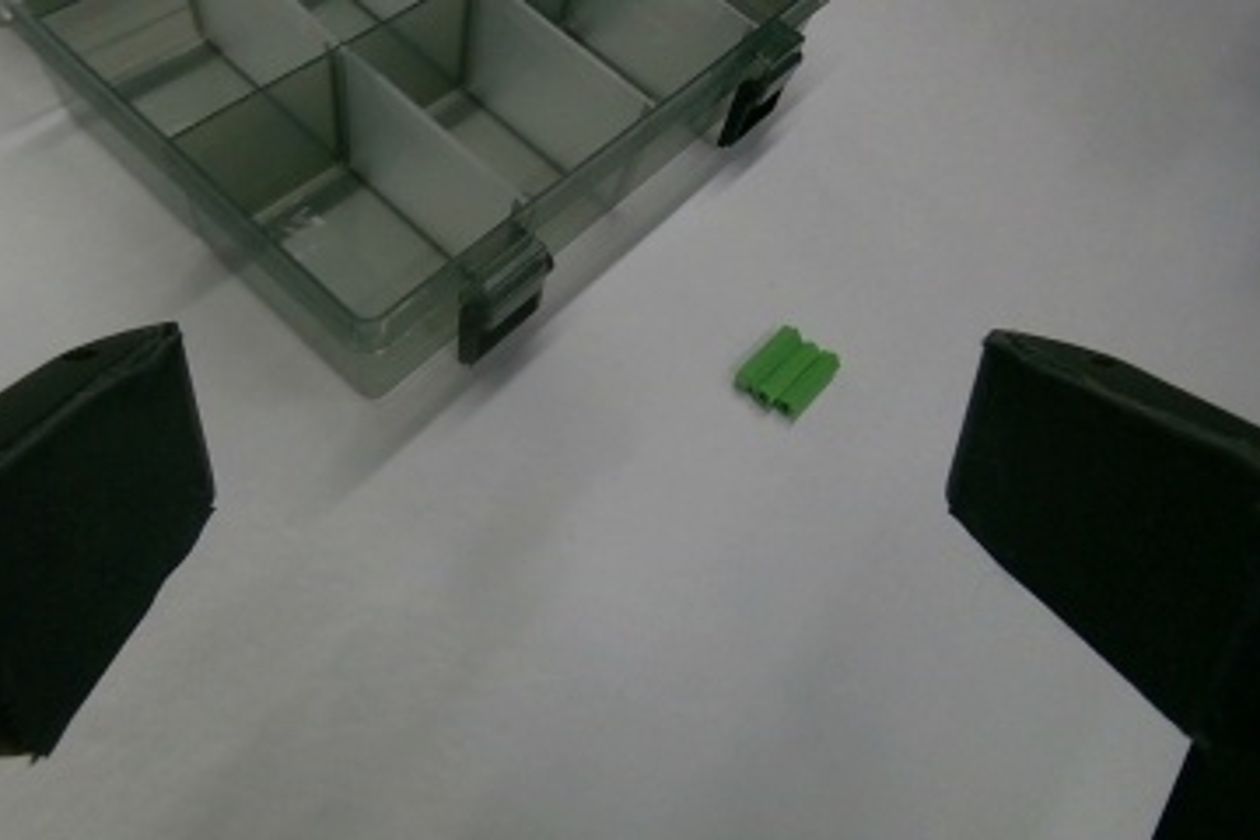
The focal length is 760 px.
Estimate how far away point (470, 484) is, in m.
0.18
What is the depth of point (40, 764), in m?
0.15
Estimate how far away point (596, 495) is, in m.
0.19
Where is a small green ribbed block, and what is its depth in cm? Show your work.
Position in the image: (785, 369)
Edges: (757, 351), (821, 394)
Apparent size = sqrt((821 - 757)^2 + (394 - 351)^2) = 77 px
Physical size: about 2.1 cm
Distance = focal length * physical size / apparent size = 760 * 2.1 / 77 = 20.7 cm
